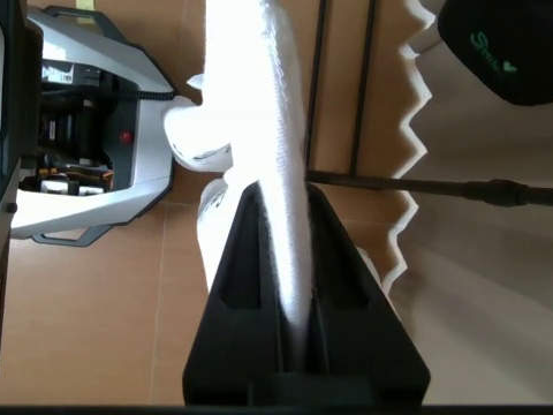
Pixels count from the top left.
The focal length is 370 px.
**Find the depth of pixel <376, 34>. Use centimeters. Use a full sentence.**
The scene depth at pixel <376, 34> is 119.4 centimetres.

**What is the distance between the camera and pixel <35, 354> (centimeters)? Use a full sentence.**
Measured from the camera, pixel <35, 354> is 115.5 centimetres away.

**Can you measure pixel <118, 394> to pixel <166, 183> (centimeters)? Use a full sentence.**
Going straight from pixel <118, 394> to pixel <166, 183> covers 78.6 centimetres.

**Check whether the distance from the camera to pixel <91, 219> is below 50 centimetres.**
No

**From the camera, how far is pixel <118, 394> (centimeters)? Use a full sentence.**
In camera coordinates, pixel <118, 394> has a depth of 122.2 centimetres.

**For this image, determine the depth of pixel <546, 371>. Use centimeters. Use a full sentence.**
The estimated depth of pixel <546, 371> from the camera is 74.0 centimetres.

